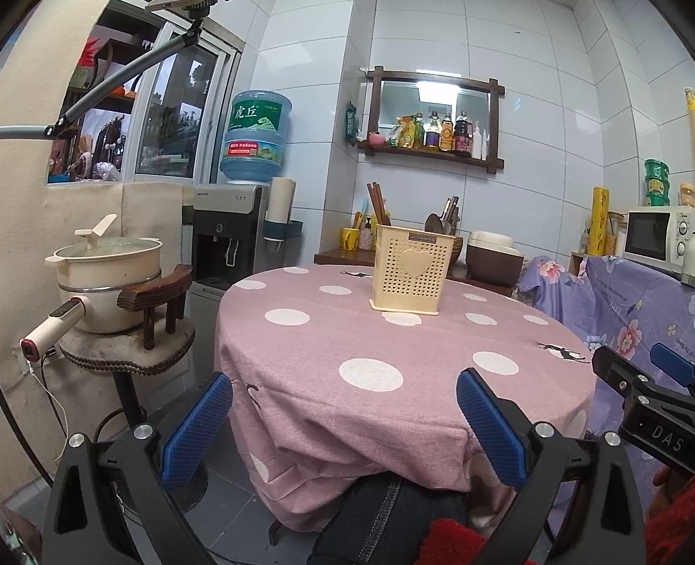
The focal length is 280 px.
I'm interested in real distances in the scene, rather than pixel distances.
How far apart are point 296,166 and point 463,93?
1026 mm

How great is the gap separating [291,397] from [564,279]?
106.4 cm

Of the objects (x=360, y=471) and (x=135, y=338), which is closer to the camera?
(x=360, y=471)

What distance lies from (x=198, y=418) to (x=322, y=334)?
309 millimetres

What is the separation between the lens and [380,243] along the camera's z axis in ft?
1.603

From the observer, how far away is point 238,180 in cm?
100.7

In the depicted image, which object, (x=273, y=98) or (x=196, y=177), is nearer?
(x=273, y=98)

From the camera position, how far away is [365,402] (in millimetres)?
241

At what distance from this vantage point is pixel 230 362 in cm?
32.1

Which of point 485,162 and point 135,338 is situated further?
point 485,162

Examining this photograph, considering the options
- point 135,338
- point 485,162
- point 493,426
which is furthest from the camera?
point 485,162

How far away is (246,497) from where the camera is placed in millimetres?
679

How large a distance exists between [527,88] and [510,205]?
75.3cm

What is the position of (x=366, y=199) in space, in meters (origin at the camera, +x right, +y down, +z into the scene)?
(0.102, -0.444, 1.445)

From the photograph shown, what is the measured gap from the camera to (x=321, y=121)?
1.073m

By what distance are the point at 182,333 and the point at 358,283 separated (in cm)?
44.5

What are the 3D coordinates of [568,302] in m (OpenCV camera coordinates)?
(0.828, 0.067, 0.807)

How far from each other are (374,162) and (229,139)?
793 mm

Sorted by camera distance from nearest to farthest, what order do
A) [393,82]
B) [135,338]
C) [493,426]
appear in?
[493,426]
[135,338]
[393,82]

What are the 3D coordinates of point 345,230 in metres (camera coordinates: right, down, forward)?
(-0.011, -0.257, 1.364)

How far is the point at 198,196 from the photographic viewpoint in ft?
3.186

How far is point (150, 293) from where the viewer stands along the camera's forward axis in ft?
1.333

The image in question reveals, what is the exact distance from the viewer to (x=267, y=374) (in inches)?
10.63
